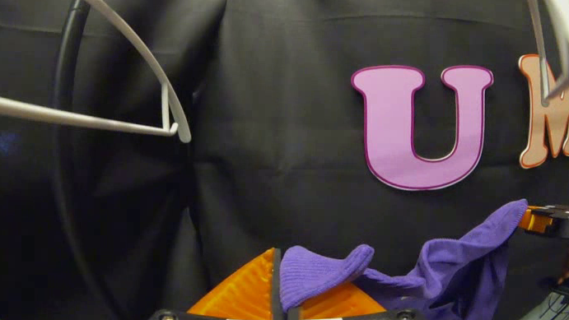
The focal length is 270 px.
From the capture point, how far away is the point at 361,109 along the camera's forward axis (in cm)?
47.4

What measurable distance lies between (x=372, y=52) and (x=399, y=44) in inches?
2.43

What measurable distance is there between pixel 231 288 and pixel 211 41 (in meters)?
0.498

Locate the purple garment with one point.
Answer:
(458, 267)

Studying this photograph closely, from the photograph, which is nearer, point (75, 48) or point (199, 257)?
point (75, 48)

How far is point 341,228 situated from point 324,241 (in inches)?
1.95

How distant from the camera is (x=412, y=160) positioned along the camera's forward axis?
466 millimetres

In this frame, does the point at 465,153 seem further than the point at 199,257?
No

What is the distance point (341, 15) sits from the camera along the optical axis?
1.497 ft

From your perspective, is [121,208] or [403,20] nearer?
[121,208]

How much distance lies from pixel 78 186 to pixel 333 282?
1.028 ft

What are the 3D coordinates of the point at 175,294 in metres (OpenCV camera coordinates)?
(-0.219, 0.324, 0.447)

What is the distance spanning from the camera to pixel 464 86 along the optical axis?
419 millimetres

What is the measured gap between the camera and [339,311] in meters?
0.088

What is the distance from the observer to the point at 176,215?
48.1cm

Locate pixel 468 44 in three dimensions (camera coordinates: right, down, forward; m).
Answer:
(0.387, -0.257, 0.398)

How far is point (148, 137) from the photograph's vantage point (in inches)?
15.26

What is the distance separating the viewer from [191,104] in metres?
0.483
